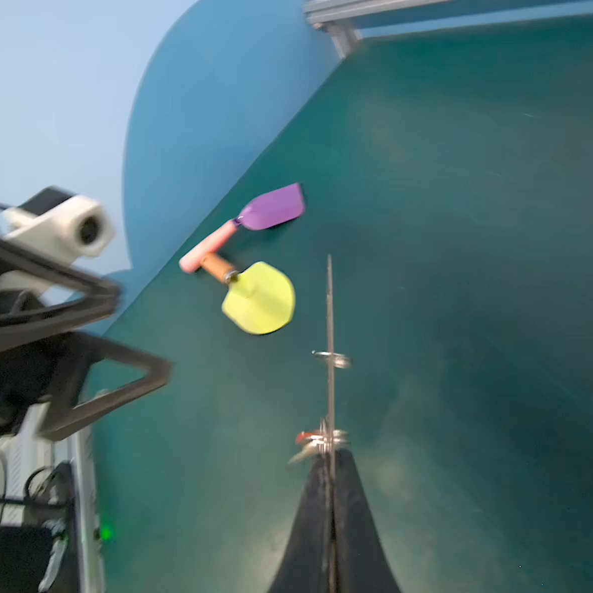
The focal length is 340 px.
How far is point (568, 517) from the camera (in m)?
0.180
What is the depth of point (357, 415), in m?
0.268
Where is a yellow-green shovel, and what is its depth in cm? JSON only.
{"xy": [260, 299], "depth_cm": 38.6}
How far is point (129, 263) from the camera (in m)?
0.573
